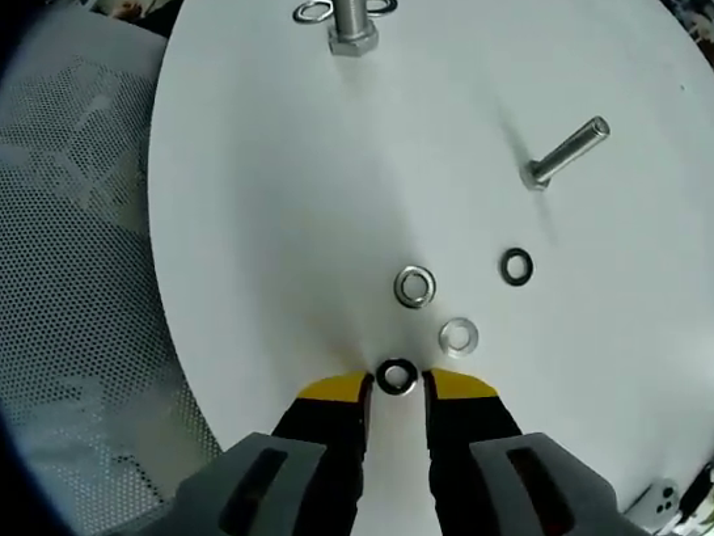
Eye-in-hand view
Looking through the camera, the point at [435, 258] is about 12.7 centimeters away.
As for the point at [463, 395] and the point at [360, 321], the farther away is the point at [360, 321].
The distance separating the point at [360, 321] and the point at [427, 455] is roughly 8.5 centimeters.
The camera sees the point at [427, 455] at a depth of 12.3 centimeters.
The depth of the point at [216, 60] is 14.8 centimeters.
